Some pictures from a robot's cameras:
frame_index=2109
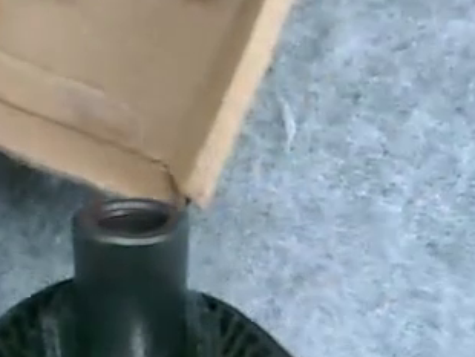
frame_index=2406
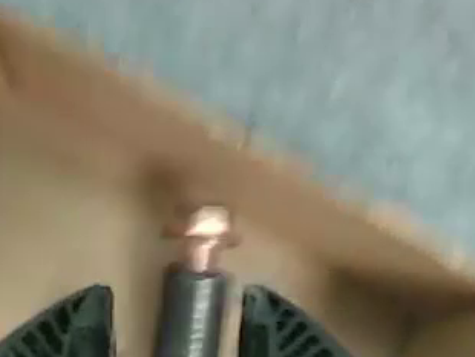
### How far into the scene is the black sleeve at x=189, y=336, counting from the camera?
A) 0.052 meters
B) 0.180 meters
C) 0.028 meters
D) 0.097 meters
B

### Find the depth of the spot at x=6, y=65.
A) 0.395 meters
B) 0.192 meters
B

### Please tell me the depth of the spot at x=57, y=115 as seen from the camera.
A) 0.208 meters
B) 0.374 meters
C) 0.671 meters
A

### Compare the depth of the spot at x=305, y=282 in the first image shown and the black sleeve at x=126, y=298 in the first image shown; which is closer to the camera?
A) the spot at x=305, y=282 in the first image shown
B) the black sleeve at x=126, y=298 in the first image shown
B

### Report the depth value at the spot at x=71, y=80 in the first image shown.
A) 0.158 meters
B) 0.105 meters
A

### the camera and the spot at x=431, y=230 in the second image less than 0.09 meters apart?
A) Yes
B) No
B

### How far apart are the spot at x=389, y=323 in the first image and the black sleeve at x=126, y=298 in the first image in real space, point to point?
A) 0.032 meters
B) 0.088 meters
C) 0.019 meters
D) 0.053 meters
B

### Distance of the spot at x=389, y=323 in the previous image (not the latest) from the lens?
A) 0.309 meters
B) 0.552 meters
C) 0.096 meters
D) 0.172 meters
D

